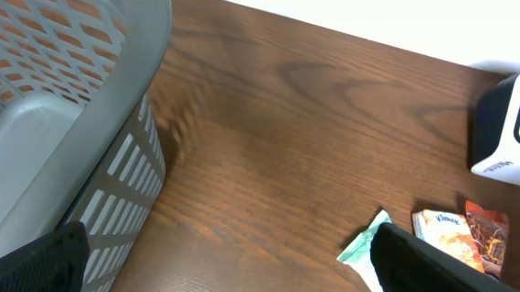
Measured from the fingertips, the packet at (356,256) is 0.305 m away.
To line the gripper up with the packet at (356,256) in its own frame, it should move 0.147 m right and 0.204 m down.
